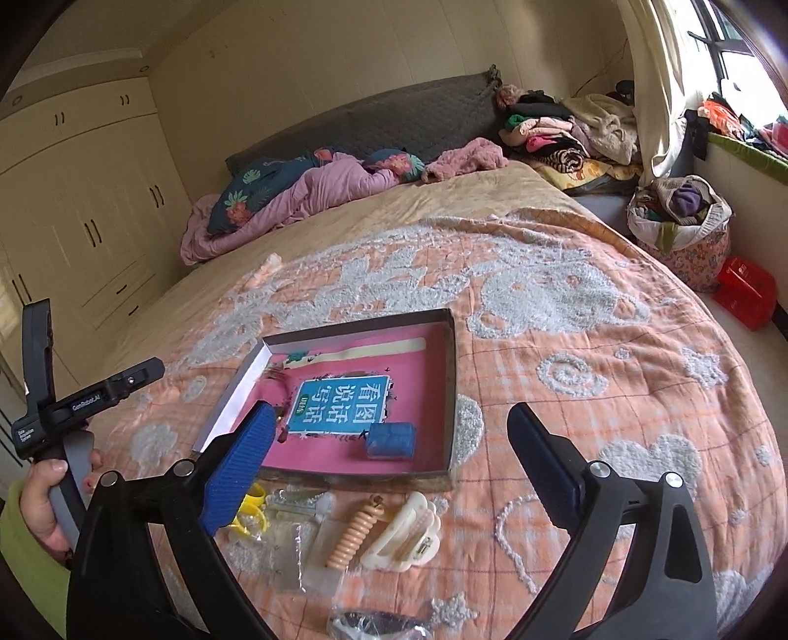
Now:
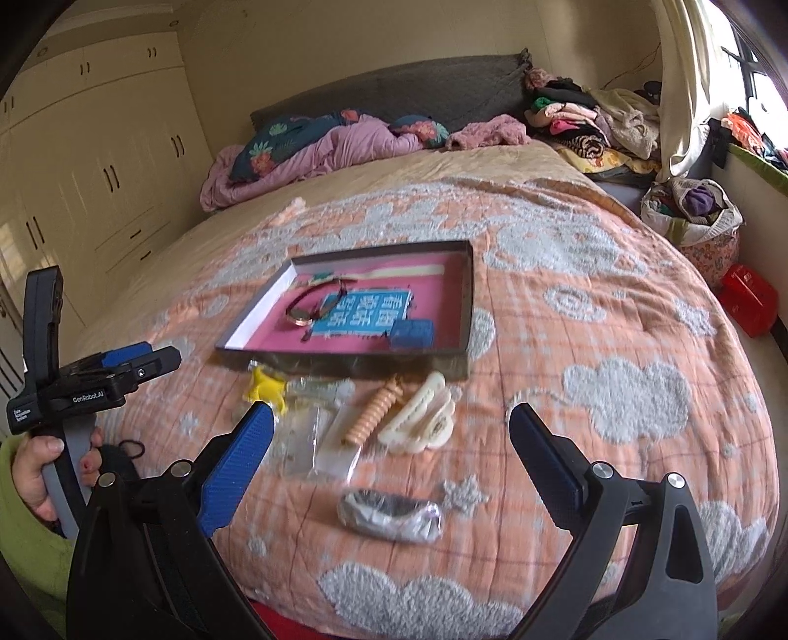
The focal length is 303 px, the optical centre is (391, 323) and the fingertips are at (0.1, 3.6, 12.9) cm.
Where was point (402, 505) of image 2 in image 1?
[390, 626]
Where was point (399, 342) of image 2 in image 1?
[377, 452]
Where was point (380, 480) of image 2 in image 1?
[369, 595]
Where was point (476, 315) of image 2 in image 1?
[461, 405]
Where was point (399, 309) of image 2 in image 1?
[378, 402]
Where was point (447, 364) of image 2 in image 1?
[430, 481]
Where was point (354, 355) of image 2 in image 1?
[330, 473]
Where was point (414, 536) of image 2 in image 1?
out of view
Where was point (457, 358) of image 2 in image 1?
[439, 477]
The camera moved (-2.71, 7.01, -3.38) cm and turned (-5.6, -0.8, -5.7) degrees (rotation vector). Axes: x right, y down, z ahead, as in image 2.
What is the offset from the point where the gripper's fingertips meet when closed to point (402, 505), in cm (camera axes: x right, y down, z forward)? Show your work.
Same point in image 1: (390, 626)
Lens distortion: too large to triangulate
Estimated depth: about 18.1 cm
Right of the camera: about 0.8 cm
Down from the camera: about 12.6 cm
From the fingertips = (right, down, depth) - fingertips = (0.8, 12.6, 18.1) - (0.1, 3.6, 12.9) = (0.7, 9.0, 5.2) cm
Would closing now pinch that exact spot? no
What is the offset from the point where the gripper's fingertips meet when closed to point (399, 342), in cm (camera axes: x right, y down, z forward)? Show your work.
Same point in image 1: (377, 452)
Lens distortion: too large to triangulate
Estimated depth: about 29.9 cm
Right of the camera = (x - centre x) * depth / focal length = (399 - 391) * 29.9 / 303 = 0.8 cm
Down from the camera = (y - centre y) * depth / focal length = (342 - 323) * 29.9 / 303 = 1.9 cm
From the fingertips = (right, down, depth) - fingertips = (0.8, 1.9, 29.9) - (0.1, 3.6, 12.9) = (0.7, -1.7, 17.0) cm
Would closing now pinch that exact spot? no
